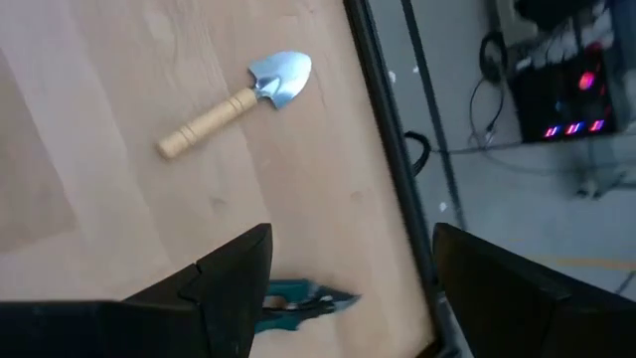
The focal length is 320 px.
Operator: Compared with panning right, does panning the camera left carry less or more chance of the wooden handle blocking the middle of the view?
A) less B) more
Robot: B
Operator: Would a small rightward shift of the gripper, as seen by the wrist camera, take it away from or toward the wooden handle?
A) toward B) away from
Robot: B
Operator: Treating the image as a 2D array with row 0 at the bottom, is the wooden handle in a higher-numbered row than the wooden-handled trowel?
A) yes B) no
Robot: B
